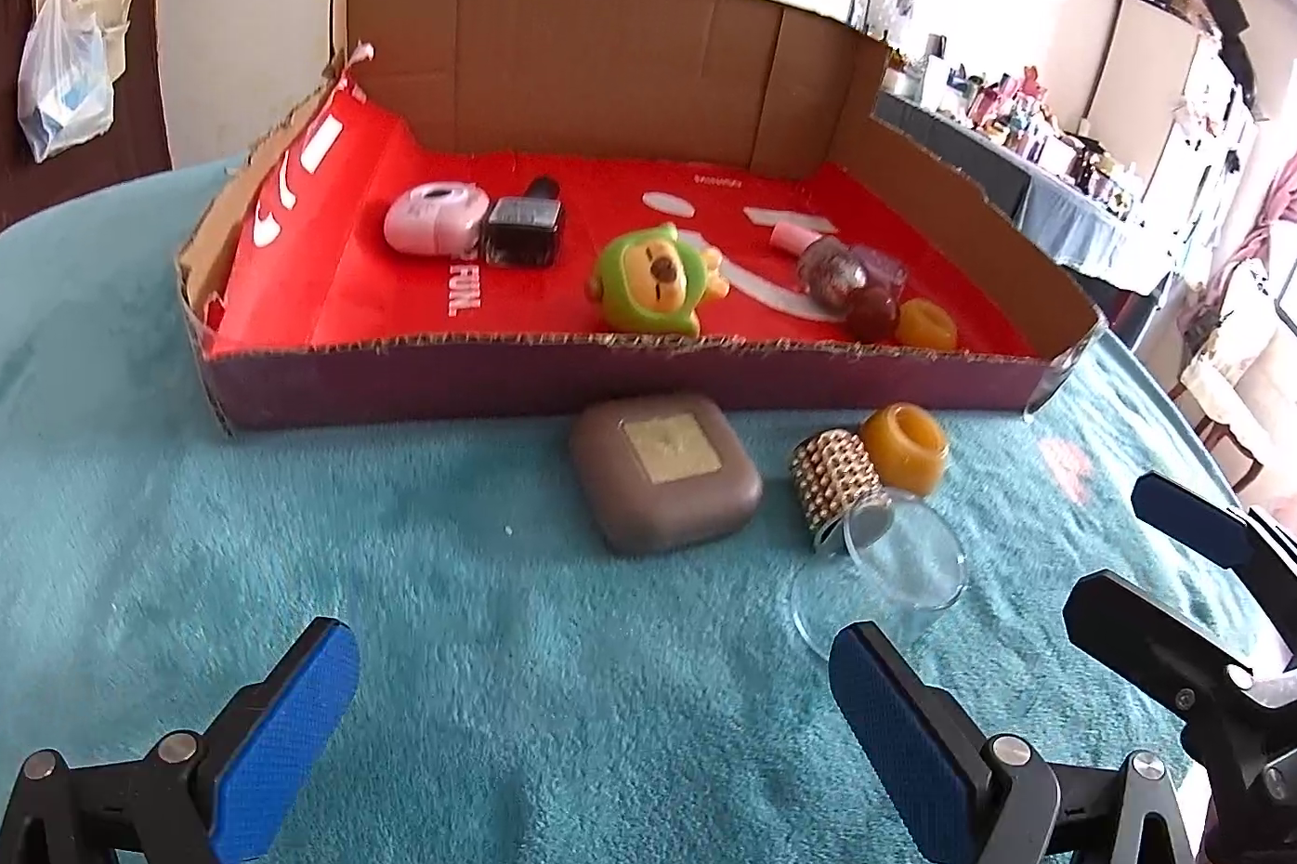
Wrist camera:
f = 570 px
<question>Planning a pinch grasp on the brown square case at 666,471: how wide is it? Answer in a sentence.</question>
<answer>In reality, the brown square case at 666,471 is 4.8 centimetres wide.</answer>
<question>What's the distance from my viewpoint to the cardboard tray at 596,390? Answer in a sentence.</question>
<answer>The range from the camera to the cardboard tray at 596,390 is 17.2 centimetres.</answer>
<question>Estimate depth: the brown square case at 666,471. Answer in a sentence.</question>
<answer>The distance between the lens and the brown square case at 666,471 is 15.4 centimetres.</answer>
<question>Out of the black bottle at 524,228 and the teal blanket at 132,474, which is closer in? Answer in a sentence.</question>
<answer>Checking the black bottle at 524,228 against the teal blanket at 132,474, the one with less depth is the teal blanket.</answer>
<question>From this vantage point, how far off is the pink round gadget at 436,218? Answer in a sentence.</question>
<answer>Looking through the camera, the pink round gadget at 436,218 is about 22.5 centimetres away.</answer>
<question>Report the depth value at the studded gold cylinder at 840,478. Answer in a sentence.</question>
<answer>In camera coordinates, the studded gold cylinder at 840,478 has a depth of 15.7 centimetres.</answer>
